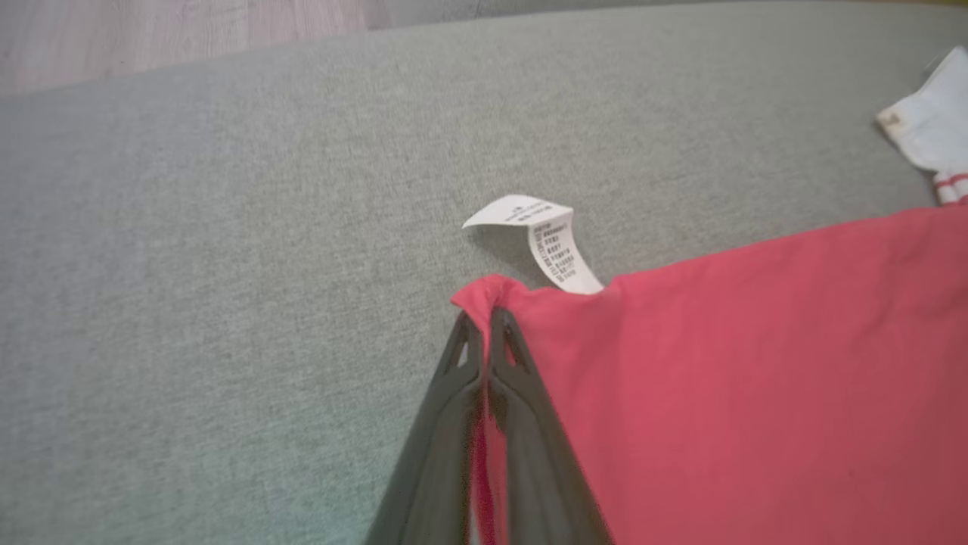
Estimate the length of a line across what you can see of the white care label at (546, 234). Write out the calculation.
True size ≈ 2.1 cm
Edge pixels: (534, 255), (564, 205)
Size in the image = √((564 − 534)² + (255 − 205)²) = 58 px
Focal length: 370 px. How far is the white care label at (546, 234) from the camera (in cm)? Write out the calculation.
Depth = focal length × true size ÷ size in the image = 370 × 2.1 ÷ 58 = 13.4 cm
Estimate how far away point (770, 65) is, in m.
0.199
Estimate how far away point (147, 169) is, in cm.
14.8
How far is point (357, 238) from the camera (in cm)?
13.8
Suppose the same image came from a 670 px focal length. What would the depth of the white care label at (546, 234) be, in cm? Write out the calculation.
Depth = focal length × true size ÷ size in the image = 670 × 2.1 ÷ 58 = 24.3 cm
